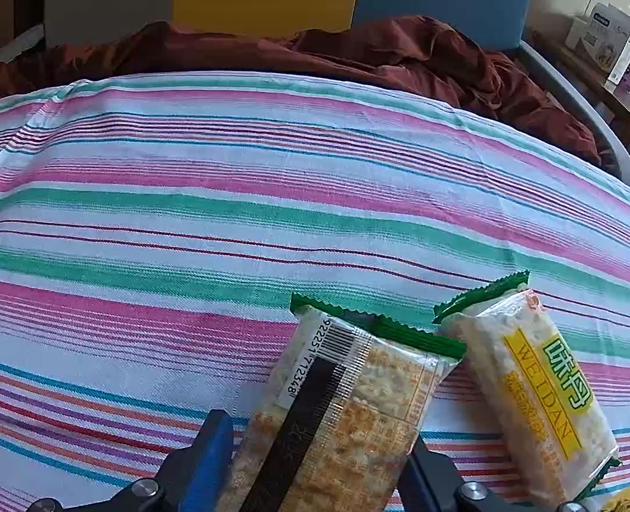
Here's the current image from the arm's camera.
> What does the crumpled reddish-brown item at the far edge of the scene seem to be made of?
Shiny fabric
> What's the distance from my viewpoint to the striped tablecloth at <141, 243>? Use a full sentence.
As far as I can tell, the striped tablecloth at <141, 243> is 15.2 cm from the camera.
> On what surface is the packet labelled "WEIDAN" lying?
A striped cloth
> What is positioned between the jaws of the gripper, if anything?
A packaged snack with a barcode
> How far back from the lens is the yellow label at <534, 396>? Use a full sentence.
Measured from the camera, the yellow label at <534, 396> is 11.4 cm away.
